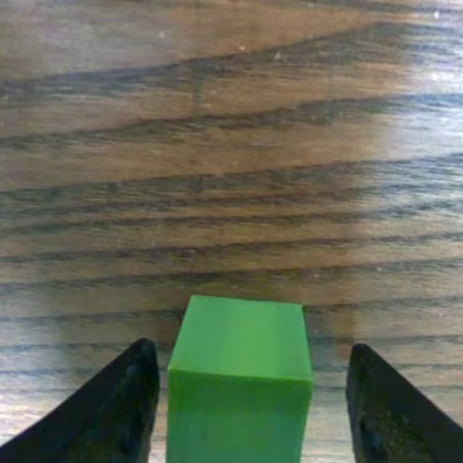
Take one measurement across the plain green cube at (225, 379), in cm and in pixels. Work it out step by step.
True size ≈ 2.5 cm
Edge pixels: (168, 378), (311, 383)
Size in the image = √((311 − 168)² + (383 − 378)²) = 143 px
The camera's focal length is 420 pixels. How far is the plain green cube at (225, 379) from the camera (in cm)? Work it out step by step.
Depth = focal length × true size / size in the image = 420 × 2.5 / 143 = 7.3 cm
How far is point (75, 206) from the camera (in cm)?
9.2
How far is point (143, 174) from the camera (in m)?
0.089
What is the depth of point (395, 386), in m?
0.073
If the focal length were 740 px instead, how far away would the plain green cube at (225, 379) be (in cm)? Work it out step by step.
Depth = focal length × true size / size in the image = 740 × 2.5 / 143 = 12.9 cm
